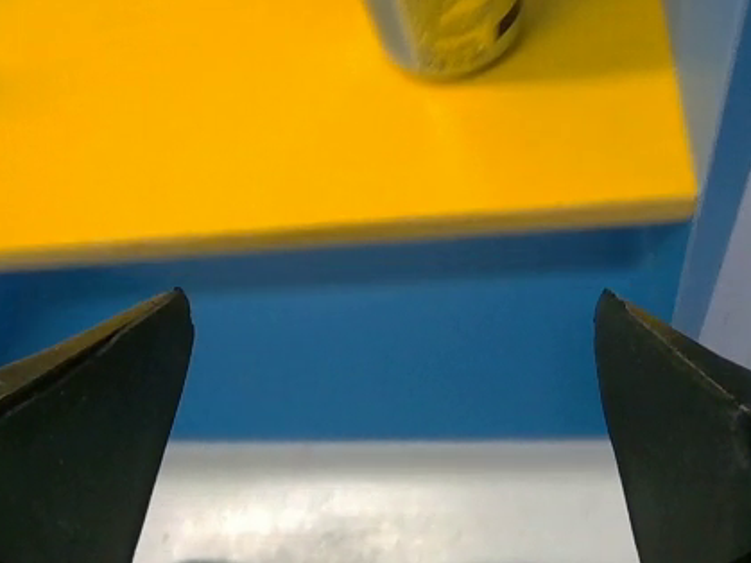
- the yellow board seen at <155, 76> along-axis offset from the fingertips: 14.0cm
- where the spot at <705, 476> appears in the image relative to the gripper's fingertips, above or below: below
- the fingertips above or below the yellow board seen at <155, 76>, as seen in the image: below
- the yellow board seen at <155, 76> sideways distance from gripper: left: 9.8cm
